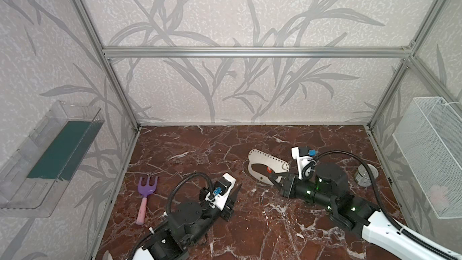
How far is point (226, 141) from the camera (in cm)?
117.9
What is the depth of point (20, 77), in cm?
63.2
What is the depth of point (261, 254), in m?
0.846
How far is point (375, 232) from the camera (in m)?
0.514
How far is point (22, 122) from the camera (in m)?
0.641
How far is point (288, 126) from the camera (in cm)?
123.8
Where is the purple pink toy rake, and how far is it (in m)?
(148, 189), 0.992 m
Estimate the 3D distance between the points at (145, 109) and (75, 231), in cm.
59.5
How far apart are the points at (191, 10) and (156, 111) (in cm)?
52.3
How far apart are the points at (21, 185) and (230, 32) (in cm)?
79.7
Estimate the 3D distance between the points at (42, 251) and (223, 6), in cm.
94.3
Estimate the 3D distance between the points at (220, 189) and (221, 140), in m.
0.623
